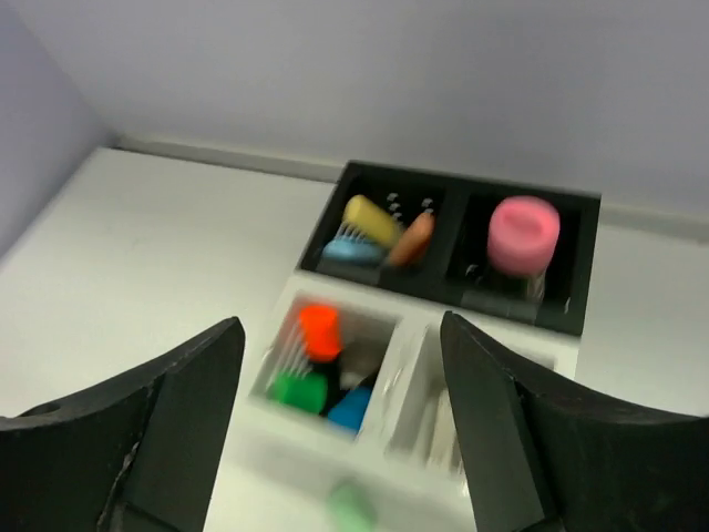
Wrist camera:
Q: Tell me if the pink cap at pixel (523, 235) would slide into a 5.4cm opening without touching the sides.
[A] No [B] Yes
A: [B]
